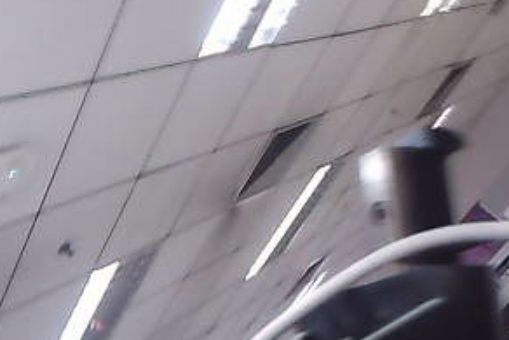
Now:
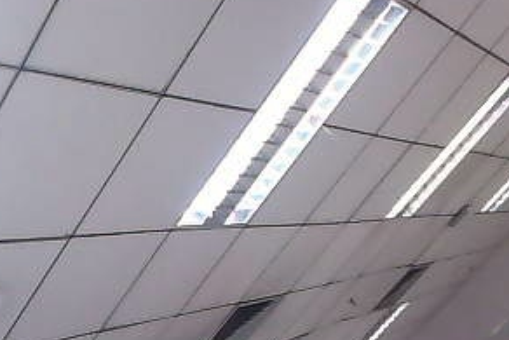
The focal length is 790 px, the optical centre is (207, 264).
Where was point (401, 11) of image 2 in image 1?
out of view
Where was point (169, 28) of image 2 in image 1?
out of view
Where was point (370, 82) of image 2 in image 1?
out of view
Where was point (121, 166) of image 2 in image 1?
out of view
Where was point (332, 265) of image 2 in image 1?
[369, 77]
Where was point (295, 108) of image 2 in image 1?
out of view
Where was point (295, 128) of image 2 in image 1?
out of view
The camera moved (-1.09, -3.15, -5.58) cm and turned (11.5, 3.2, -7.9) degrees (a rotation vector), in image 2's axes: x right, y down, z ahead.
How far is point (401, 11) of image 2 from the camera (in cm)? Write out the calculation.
Same point in image 1: out of view, so can't triangulate
Depth ≈ 304.5 cm
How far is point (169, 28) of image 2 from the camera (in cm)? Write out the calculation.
Same point in image 1: out of view, so can't triangulate
Depth ≈ 220.6 cm
